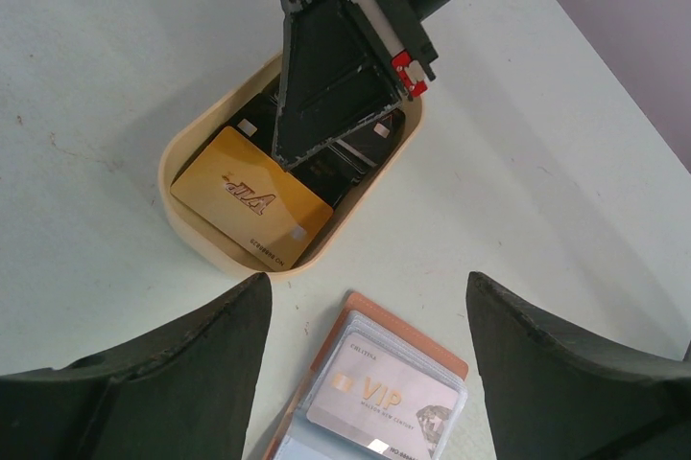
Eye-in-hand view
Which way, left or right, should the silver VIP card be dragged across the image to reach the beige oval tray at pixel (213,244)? left
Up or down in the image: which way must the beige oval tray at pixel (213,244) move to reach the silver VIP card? down
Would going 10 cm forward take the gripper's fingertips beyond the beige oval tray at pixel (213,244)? yes
